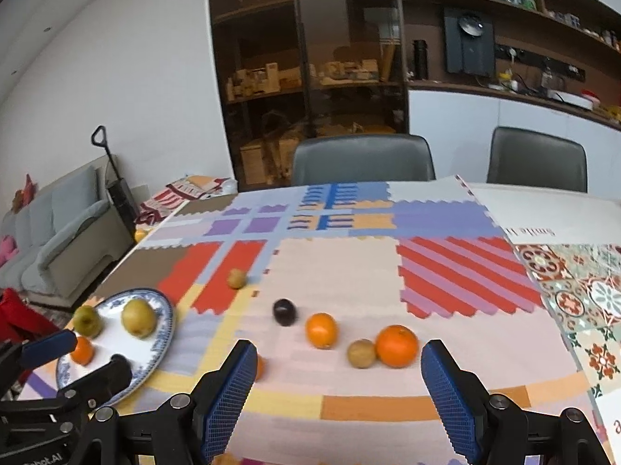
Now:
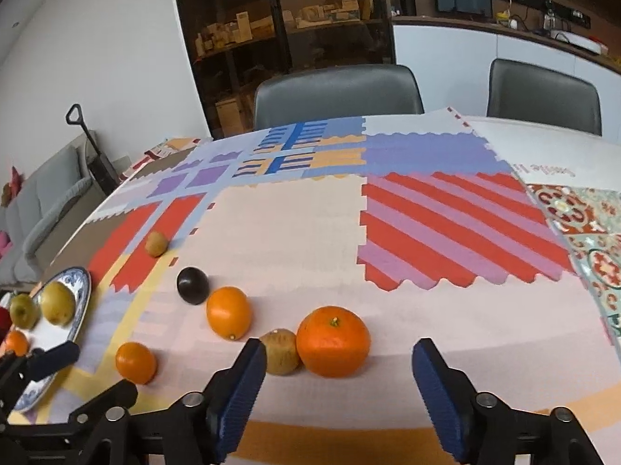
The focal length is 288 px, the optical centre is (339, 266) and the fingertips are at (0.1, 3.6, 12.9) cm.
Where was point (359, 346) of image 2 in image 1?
[415, 347]
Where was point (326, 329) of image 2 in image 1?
[397, 337]
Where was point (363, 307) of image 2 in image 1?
[411, 327]
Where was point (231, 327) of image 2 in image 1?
[328, 340]
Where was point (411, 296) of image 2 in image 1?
[437, 322]
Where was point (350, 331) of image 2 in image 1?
[410, 338]
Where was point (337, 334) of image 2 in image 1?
[403, 339]
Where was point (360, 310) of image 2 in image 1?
[411, 328]
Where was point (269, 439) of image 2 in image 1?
[359, 406]
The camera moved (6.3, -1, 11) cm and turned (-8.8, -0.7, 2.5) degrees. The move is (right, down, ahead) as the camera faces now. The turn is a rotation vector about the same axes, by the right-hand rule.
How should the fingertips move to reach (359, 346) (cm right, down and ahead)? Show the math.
Same point in image 1: (415, 347)
Lens distortion: too large to triangulate
Estimated depth ≈ 14.3 cm
Right of the camera = (x - centre x) * depth / focal length = (359 - 339) * 14.3 / 288 = 1.0 cm
Down from the camera = (y - centre y) * depth / focal length = (346 - 266) * 14.3 / 288 = 4.0 cm
From the fingertips = (right, down, depth) - fingertips = (1.0, 4.0, 14.3) - (0.1, 3.6, 12.9) = (0.9, 0.4, 1.4) cm
Between the fingers? maybe
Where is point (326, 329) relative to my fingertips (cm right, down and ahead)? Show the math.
Same point in image 1: (397, 337)
Lens distortion: small
With the camera's turn undone = (397, 337) rotated by (8.8, 0.7, -2.5) degrees = (401, 289)
Shift in x = 401 - 326 = 75 px
Pixels from centre = 401 - 339 = 62 px
Depth = (focal length * move right - pixels from centre * move ahead) / shift = (288 * 6.3 - 62 * 11) / 75 = (1814.4 - 682) / 75 = 1132.4 / 75 = 15.1 cm
Right of the camera = (x - centre x) * depth / focal length = (326 - 339) * 15.1 / 288 = -0.7 cm
Down from the camera = (y - centre y) * depth / focal length = (329 - 266) * 15.1 / 288 = 3.3 cm
From the fingertips = (right, down, depth) - fingertips = (-0.7, 3.3, 15.1) - (0.1, 3.6, 12.9) = (-0.8, -0.3, 2.2) cm
Between the fingers? no
